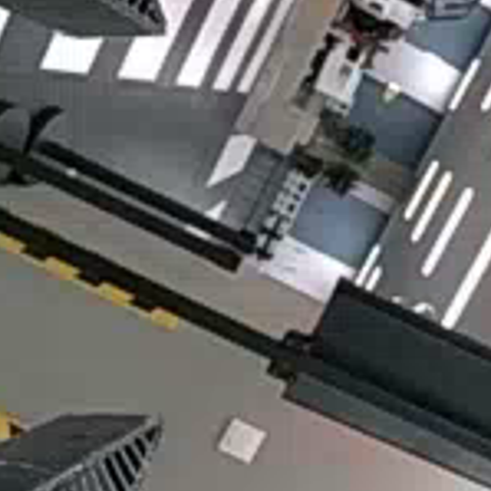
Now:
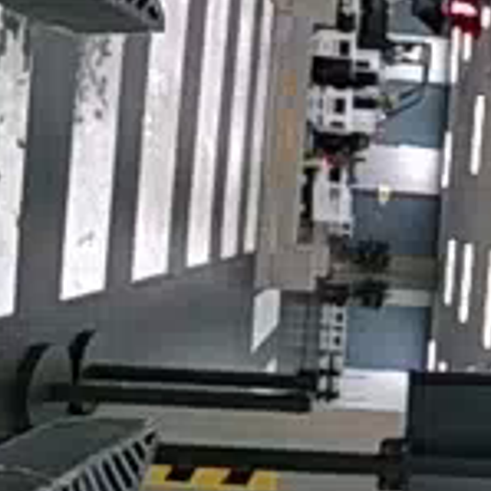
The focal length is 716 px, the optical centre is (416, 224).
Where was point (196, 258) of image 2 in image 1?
[188, 78]
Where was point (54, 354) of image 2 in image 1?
[15, 115]
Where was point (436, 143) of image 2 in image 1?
[461, 64]
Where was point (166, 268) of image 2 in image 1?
[155, 77]
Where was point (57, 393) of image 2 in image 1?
[4, 154]
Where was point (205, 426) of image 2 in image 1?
[129, 244]
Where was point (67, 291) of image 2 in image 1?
[49, 61]
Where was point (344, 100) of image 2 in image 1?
out of view
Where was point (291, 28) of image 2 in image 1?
out of view
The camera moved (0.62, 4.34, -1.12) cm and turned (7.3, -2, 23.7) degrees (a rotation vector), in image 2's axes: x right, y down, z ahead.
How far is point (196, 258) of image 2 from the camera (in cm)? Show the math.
In image 1: (188, 78)
Lens distortion: small
Without the rotation = (188, 78) rotated by (-7.3, 2, -23.7) degrees = (196, 266)
Disparity in y = 266 - 258 = 8 px, too small to triangulate
Estimated depth: about 430.7 cm
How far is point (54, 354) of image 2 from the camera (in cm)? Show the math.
In image 1: (15, 115)
Lens distortion: small
Without the rotation = (15, 115) rotated by (-7.3, 2, -23.7) degrees = (54, 368)
Disparity in y = 368 - 354 = 14 px
Pixels from centre = 368 - 224 = 144 px
Depth = (focal length * move down - pixels from centre * move ahead) / disparity = (716 * 4.34 - 144 * (-1.12)) / 14 = (3107.44 - (-161.28)) / 14 = 3268.72 / 14 = 233.5 cm
